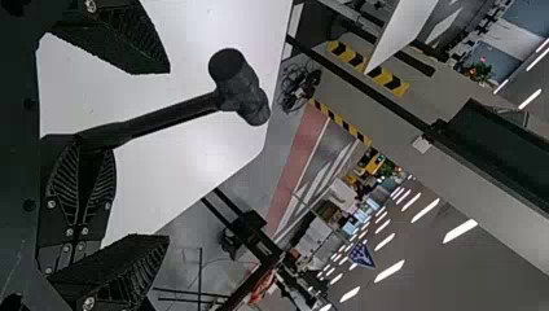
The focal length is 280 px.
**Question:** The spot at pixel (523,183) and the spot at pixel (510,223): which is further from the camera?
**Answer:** The spot at pixel (510,223).

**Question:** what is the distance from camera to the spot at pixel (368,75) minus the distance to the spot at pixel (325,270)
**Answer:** -6.92 m.

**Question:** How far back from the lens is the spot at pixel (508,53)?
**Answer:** 10.68 m.

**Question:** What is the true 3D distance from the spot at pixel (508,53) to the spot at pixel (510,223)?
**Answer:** 11.90 m.

